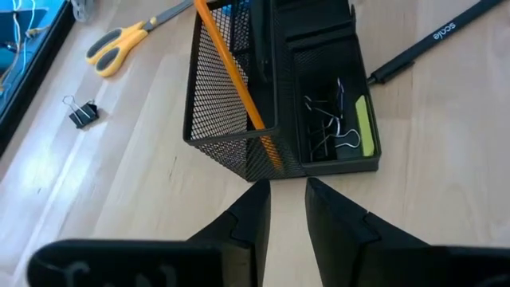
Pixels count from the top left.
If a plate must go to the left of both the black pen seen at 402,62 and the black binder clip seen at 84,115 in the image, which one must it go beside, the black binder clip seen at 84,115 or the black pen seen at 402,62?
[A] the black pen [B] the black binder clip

[B]

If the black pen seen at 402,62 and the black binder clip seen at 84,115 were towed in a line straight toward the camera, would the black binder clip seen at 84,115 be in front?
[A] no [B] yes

[A]

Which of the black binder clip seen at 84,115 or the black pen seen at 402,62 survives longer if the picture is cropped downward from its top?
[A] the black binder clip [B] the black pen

[A]

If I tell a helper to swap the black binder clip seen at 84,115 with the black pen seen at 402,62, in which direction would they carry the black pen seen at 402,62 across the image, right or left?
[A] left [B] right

[A]

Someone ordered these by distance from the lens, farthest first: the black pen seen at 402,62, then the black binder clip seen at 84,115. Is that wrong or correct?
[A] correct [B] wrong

[B]

